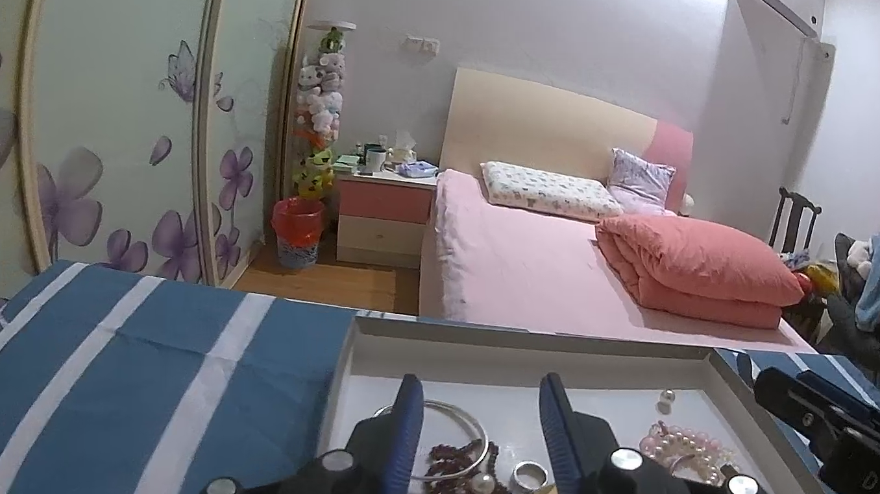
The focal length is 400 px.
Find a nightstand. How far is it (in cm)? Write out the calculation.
Location: (384, 209)
Endpoints: (377, 264), (387, 170)
Size in the image = sqrt((387 - 377)**2 + (264 - 170)**2) = 95 px
Actual size ~ 46.1 cm
Distance from the camera = focal length * actual size / size in the image = 400 * 46.1 / 95 = 194.1 cm
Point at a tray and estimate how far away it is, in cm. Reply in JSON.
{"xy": [485, 370], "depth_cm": 29.0}
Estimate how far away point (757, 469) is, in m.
0.24
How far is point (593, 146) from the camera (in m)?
2.04
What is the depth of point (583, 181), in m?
2.01
